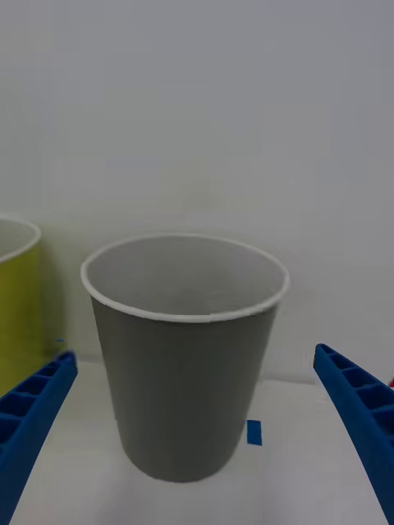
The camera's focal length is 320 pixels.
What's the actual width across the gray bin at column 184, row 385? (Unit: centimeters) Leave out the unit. 17.3
